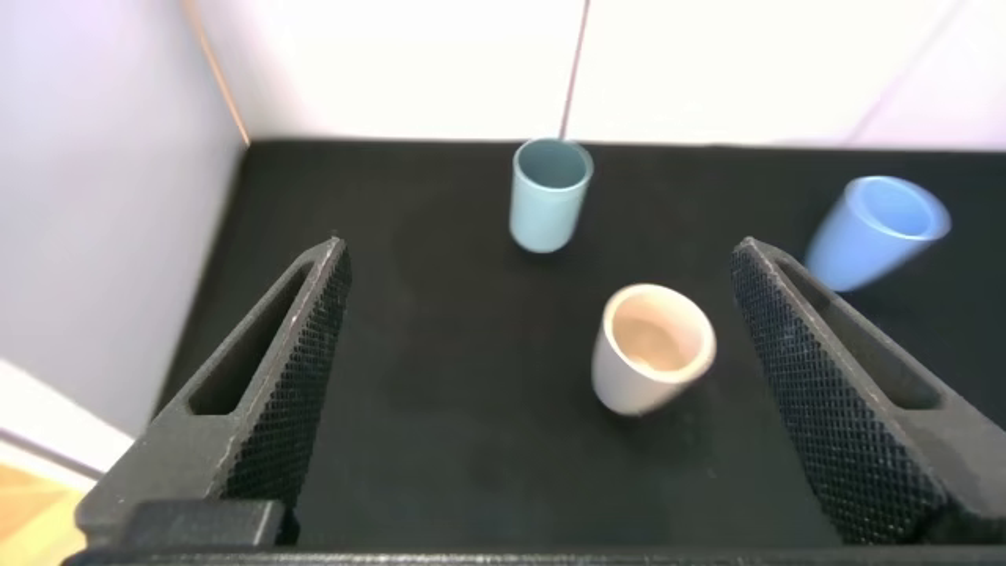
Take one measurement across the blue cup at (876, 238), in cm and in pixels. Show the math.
Real span ≈ 8.5 cm
Opposite edges: (844, 190), (895, 267)
Span in the image = √((895 - 844)² + (267 - 190)²) = 92 px
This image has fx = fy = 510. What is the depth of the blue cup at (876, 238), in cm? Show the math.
Depth = focal length × real span / span in the image = 510 × 8.5 / 92 = 47.1 cm
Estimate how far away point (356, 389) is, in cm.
44.9
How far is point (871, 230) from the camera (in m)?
0.449
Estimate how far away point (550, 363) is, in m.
0.467
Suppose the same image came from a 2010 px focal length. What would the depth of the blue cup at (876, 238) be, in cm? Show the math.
Depth = focal length × real span / span in the image = 2010 × 8.5 / 92 = 185.7 cm
